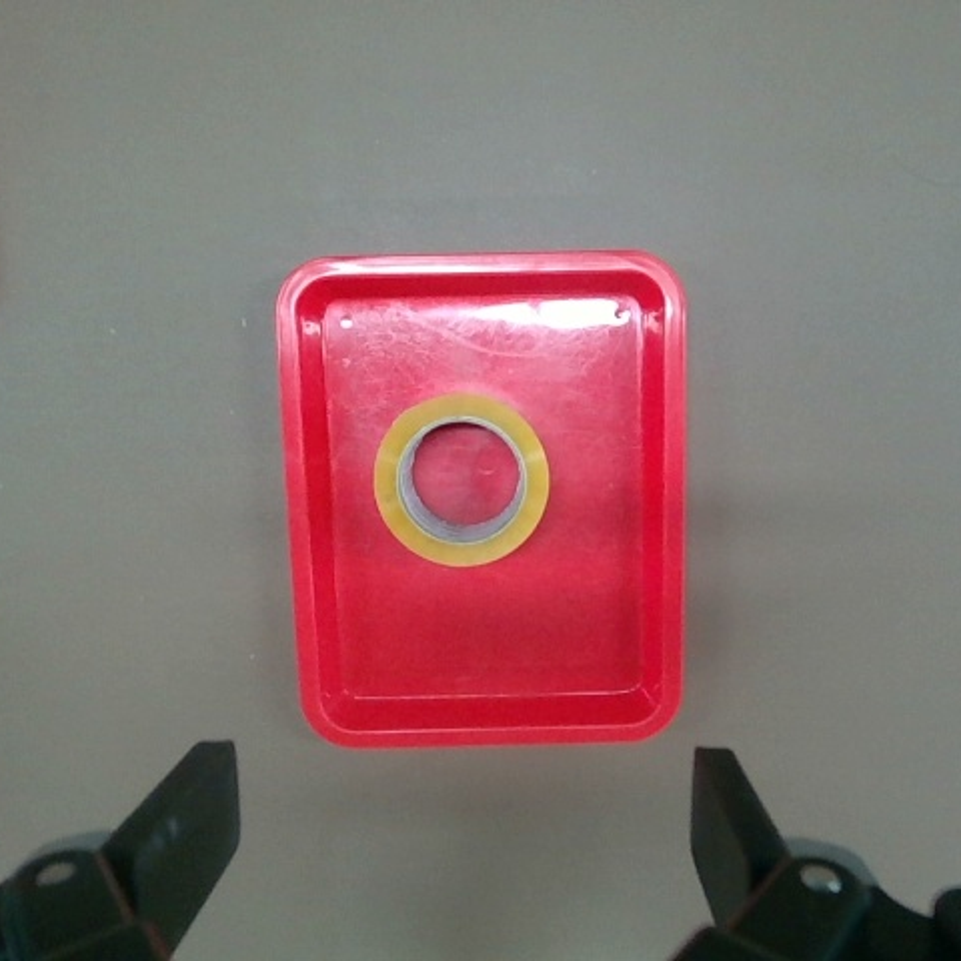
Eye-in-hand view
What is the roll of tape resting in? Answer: The roll of tape is resting in a red tray.
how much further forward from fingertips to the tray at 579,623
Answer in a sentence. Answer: The axial distance from the jaws to the tray at 579,623 is 38.7 centimetres.
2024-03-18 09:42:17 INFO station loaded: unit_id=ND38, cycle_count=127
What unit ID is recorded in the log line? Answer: The unit ID recorded in the log line is ND38.
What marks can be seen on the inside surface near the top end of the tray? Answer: There are light scratches and scuffs, along with a bright shiny reflection.
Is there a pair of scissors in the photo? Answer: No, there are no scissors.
